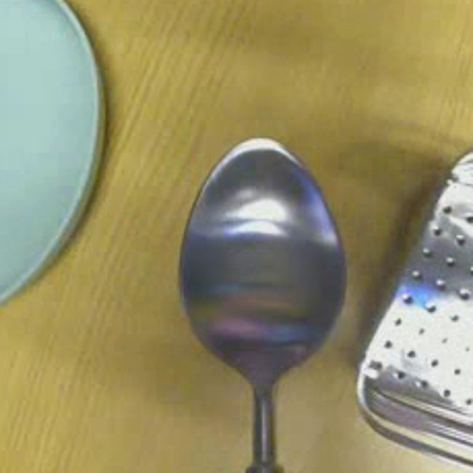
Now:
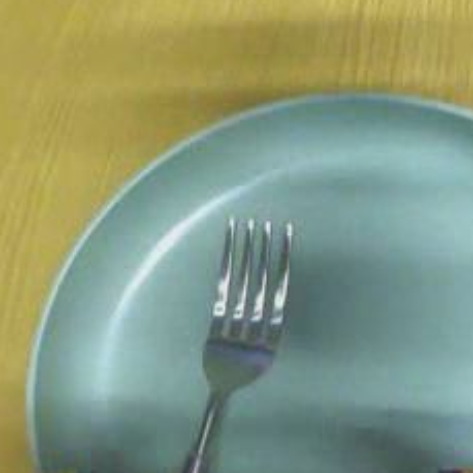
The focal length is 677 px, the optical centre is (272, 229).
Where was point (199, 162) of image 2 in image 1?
out of view
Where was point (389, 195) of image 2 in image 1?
out of view
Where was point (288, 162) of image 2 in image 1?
out of view
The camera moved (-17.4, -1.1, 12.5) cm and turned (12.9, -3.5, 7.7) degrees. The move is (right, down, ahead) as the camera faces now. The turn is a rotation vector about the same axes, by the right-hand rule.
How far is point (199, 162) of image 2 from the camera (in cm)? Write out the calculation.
Same point in image 1: out of view, so can't triangulate
Estimated depth ~ 22.4 cm
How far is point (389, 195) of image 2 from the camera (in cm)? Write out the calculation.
Same point in image 1: out of view, so can't triangulate
Estimated depth ~ 22.4 cm
